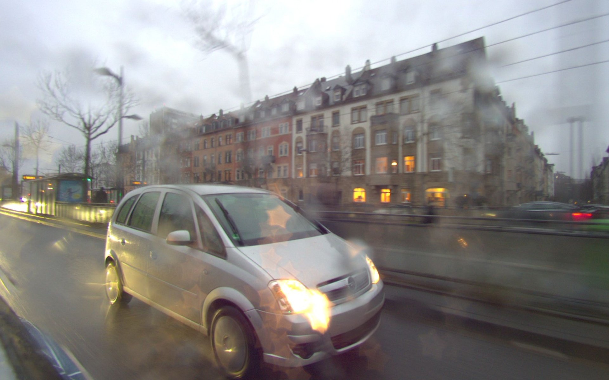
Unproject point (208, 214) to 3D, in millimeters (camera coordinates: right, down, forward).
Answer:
(-1345, 362, 4652)

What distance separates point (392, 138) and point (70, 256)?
3588 centimetres

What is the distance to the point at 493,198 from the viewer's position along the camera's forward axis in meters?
41.4

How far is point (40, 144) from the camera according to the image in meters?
26.5

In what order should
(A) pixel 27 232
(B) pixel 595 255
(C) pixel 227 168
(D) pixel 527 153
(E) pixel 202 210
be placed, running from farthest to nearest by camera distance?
(D) pixel 527 153
(C) pixel 227 168
(A) pixel 27 232
(E) pixel 202 210
(B) pixel 595 255

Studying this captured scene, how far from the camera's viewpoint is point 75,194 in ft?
64.2

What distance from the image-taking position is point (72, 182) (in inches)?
766

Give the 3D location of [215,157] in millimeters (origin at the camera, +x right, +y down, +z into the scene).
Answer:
(-17079, -6239, 64101)

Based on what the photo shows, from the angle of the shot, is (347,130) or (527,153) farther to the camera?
(527,153)

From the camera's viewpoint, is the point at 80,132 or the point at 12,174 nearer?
the point at 80,132

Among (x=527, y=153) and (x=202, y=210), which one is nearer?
(x=202, y=210)

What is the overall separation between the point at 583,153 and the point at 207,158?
67027mm

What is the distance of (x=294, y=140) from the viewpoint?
165 ft

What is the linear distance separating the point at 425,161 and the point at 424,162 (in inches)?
4.8

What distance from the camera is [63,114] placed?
52.2 ft

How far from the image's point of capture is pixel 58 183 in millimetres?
18876

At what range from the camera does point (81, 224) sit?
48.3ft

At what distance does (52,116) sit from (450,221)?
21.3 m

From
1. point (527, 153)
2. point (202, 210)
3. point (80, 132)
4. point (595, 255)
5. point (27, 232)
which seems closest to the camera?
point (595, 255)

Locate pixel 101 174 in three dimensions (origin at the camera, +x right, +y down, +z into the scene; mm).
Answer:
(-32089, -2231, 51061)

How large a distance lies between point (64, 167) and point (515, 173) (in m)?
76.8

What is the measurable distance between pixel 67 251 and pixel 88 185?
9.56m

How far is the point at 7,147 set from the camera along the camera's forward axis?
1171 inches
